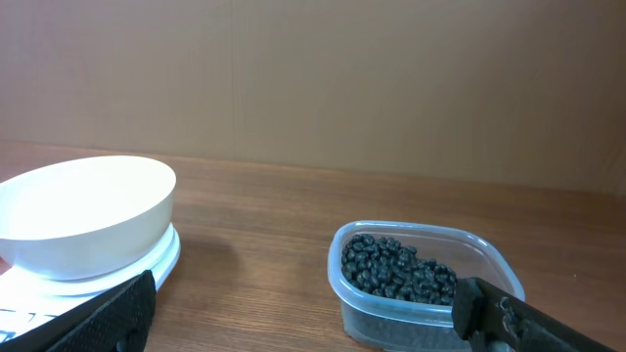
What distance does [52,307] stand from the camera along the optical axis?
27.5 centimetres

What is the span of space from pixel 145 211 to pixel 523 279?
41.7 centimetres

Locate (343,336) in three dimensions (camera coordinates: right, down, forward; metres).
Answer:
(0.031, 0.149, 0.291)

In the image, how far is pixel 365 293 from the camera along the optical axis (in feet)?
0.803

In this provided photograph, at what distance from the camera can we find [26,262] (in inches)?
9.91

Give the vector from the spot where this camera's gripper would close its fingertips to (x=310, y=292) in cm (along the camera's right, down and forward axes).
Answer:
(0.1, 9.0, 24.3)

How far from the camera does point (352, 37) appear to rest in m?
0.533

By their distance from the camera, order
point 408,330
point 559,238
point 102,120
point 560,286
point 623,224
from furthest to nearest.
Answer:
point 102,120 → point 623,224 → point 559,238 → point 560,286 → point 408,330

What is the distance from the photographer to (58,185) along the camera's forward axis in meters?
0.351

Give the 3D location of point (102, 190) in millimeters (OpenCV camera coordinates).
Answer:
(-249, 18, 378)

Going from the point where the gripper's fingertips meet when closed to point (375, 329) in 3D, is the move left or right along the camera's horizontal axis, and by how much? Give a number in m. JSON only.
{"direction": "right", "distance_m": 0.055}

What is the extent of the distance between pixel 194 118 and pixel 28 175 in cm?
32.4

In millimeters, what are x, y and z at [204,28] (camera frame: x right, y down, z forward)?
(-184, -257, 553)

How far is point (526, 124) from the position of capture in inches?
22.02

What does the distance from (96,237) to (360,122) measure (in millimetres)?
457

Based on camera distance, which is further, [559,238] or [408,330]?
[559,238]

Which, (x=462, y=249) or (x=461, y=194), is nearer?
(x=462, y=249)

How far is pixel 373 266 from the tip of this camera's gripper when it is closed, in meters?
0.212

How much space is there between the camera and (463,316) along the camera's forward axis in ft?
0.310

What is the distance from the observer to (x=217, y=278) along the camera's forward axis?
0.350 meters

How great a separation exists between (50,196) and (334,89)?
438mm

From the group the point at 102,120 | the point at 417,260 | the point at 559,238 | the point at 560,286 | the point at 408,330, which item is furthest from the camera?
the point at 102,120

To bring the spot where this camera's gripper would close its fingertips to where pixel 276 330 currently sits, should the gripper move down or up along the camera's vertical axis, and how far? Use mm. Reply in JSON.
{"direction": "down", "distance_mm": 110}

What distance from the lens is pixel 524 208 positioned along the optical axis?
1.715ft

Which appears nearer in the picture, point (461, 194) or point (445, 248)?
point (445, 248)

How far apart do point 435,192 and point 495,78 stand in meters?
0.216

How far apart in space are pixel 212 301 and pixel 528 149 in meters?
0.590
